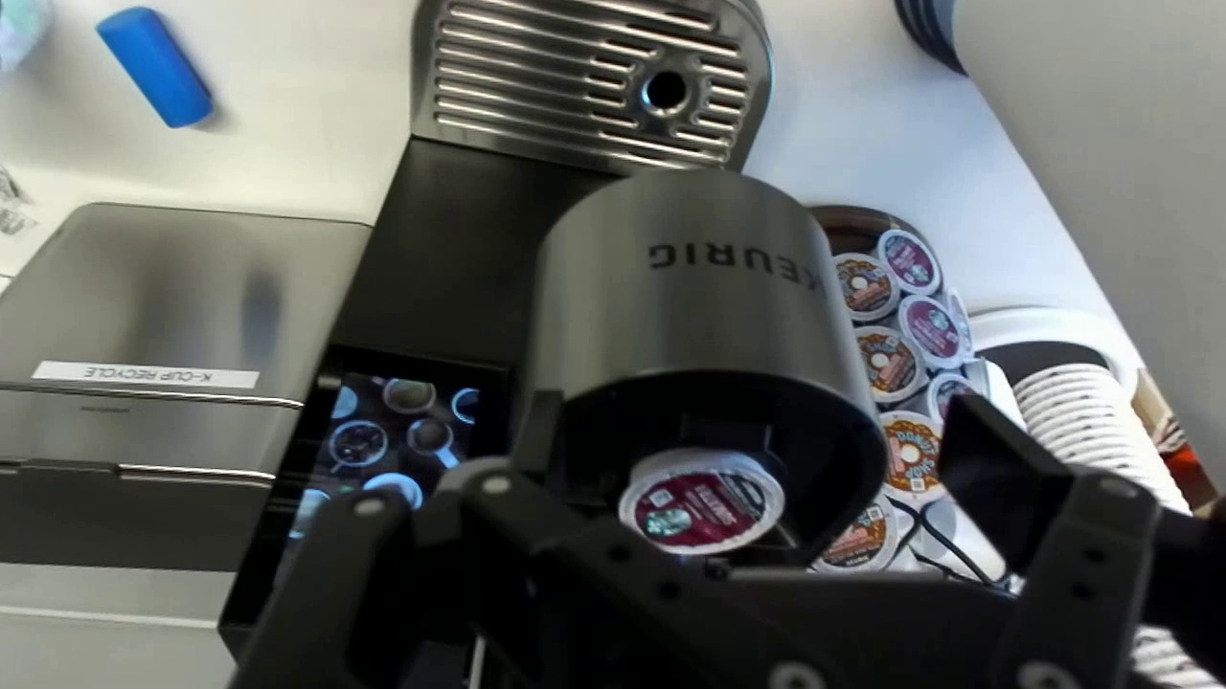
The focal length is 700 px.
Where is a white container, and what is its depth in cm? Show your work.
Location: (703, 506)
Opposite edges: (619, 501), (784, 501)
Size in pixels = 784 − 619 = 165 px
Actual size ≈ 5.2 cm
Depth = focal length × actual size ÷ size in pixels = 700 × 5.2 ÷ 165 = 22.1 cm
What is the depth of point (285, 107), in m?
0.444
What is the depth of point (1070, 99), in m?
0.271
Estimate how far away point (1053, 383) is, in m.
0.616
